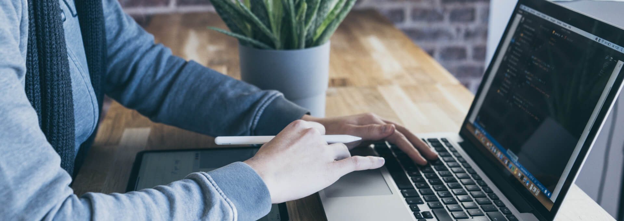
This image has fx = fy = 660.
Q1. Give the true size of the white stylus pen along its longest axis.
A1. 17.4 cm

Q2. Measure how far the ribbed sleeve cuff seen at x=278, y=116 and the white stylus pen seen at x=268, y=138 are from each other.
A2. 11.0 cm

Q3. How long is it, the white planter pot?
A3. 13.5 cm

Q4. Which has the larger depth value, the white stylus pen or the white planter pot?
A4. the white planter pot

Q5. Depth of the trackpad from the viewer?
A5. 80.2 cm

